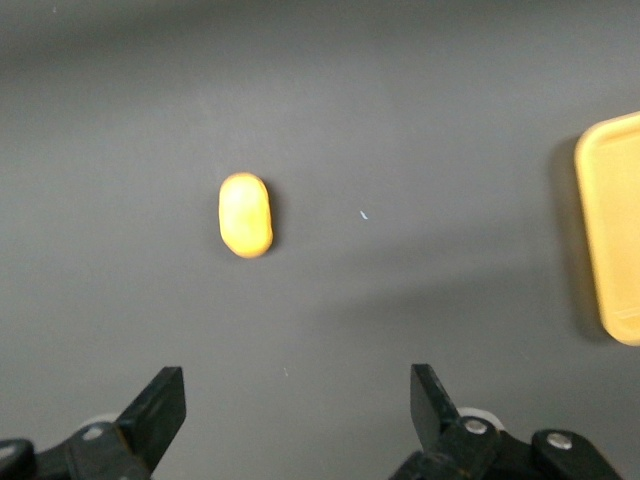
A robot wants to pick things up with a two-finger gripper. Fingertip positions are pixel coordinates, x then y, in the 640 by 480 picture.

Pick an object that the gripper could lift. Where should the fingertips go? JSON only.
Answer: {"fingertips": [[215, 216], [281, 214]]}

